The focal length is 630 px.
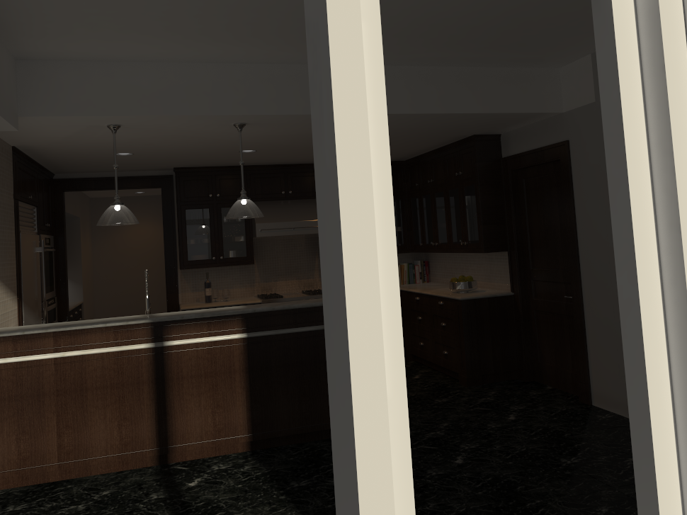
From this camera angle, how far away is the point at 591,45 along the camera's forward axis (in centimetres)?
489

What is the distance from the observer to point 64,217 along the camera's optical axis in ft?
25.0

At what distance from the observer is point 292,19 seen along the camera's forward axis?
3.87 m

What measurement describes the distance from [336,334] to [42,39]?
12.2 ft

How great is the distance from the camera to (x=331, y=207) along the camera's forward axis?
1.13 m

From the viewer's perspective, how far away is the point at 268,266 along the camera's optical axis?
27.1ft

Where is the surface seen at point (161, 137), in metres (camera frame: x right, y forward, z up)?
(-1.63, 5.52, 1.07)

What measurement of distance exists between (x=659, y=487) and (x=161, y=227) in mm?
10708

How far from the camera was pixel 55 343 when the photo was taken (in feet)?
14.8

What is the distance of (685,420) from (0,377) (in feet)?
14.4

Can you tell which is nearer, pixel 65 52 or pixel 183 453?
pixel 65 52

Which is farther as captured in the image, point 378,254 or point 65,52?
point 65,52

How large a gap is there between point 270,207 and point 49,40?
13.4ft

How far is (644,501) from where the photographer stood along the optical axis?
1.40 m

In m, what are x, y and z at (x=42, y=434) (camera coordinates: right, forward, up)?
(-2.11, 4.50, -1.23)

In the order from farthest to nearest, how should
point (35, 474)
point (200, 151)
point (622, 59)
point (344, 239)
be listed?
point (200, 151) > point (35, 474) > point (622, 59) > point (344, 239)

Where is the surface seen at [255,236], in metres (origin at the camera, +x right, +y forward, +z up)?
(-1.08, 7.68, 0.25)

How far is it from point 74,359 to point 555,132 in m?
4.47

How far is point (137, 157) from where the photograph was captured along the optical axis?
661 cm

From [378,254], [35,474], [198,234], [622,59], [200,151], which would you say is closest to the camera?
[378,254]

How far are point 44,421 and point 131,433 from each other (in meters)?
0.59

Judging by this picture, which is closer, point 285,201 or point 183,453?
point 183,453

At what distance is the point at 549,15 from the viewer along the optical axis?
410cm
